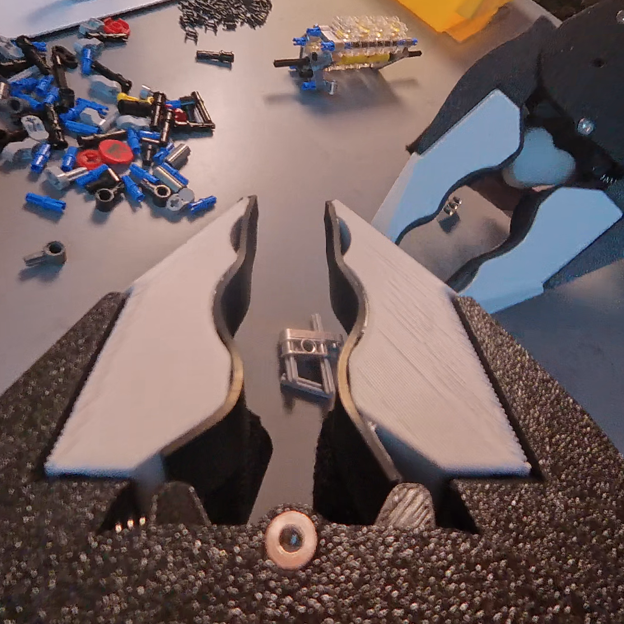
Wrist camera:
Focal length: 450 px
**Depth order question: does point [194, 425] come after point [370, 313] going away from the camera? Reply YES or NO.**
NO

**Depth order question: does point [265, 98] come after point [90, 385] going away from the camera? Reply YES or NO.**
YES

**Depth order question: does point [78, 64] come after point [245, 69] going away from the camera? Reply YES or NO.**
NO

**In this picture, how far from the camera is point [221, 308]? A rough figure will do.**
~9 cm

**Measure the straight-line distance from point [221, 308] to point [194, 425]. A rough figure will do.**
~3 cm

